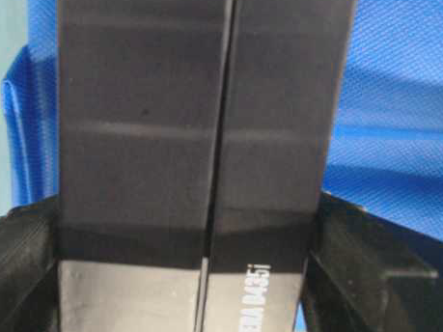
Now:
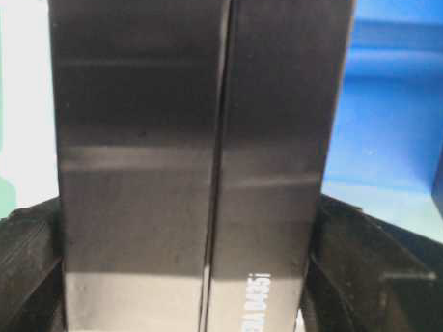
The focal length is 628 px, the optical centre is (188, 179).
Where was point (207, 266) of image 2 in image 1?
moved
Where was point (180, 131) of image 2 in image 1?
moved
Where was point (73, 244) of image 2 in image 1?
moved
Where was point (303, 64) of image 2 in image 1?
moved
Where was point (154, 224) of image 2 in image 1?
moved
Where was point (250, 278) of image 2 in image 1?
moved
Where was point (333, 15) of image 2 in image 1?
moved
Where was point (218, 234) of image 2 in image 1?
moved
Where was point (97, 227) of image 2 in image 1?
moved
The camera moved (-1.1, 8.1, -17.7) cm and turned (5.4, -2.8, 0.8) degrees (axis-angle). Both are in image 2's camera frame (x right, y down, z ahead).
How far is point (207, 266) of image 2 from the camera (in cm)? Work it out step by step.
Match in image 1: it moved, so can't triangulate
Depth by eye: about 12.4 cm
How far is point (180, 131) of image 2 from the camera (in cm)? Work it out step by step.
Match in image 1: it moved, so can't triangulate
Depth by eye: about 10.8 cm
